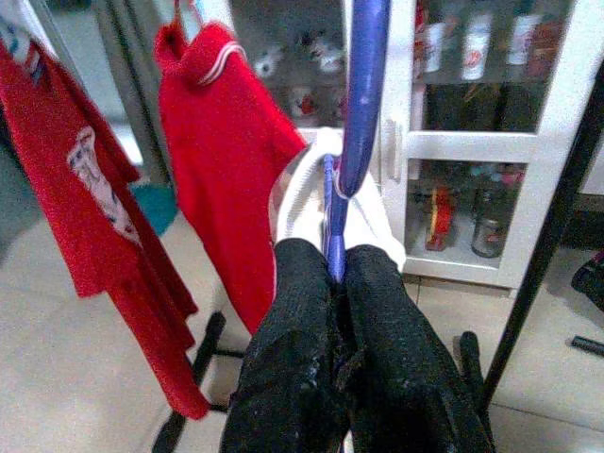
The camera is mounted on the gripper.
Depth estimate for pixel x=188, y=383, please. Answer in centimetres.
64.2 cm
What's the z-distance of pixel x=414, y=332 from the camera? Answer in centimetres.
6.5 cm
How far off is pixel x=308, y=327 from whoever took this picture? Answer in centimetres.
6.4 cm
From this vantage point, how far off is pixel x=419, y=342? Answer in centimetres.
6.4 cm
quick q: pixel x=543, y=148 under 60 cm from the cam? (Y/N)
N
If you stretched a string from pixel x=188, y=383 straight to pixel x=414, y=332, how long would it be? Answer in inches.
26.2 in
